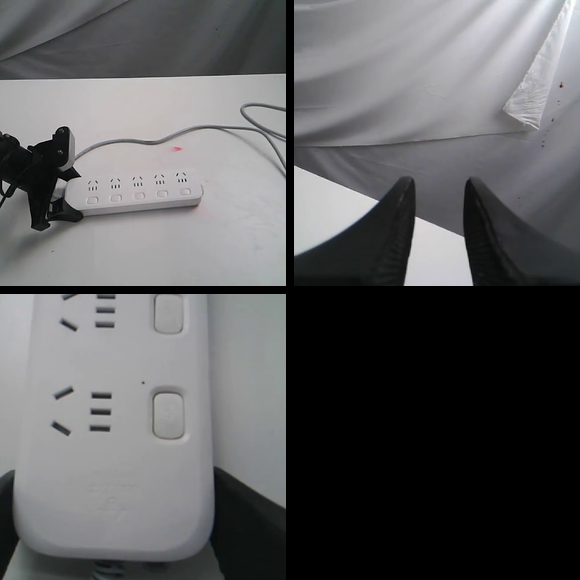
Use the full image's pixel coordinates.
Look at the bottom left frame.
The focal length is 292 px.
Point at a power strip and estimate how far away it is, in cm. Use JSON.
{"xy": [112, 473], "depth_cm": 9.6}
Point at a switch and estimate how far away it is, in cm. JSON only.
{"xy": [168, 416], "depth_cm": 10.2}
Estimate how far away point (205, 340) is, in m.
0.115
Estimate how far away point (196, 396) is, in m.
0.107
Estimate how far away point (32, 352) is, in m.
0.111
